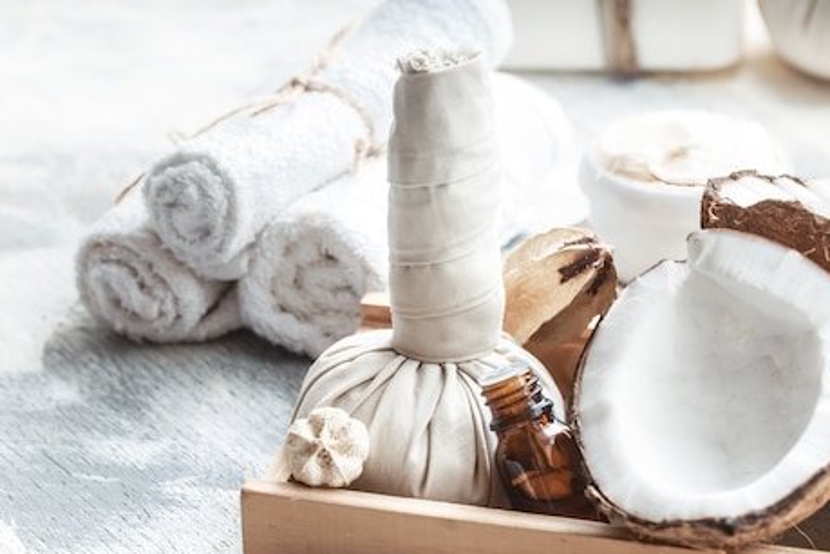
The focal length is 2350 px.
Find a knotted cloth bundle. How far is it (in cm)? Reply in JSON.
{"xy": [433, 299], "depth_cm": 92.9}
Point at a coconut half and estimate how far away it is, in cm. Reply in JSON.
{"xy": [724, 393], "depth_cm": 91.1}
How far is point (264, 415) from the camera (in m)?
1.098
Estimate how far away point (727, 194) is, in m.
0.951
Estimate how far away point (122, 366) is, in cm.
114.9
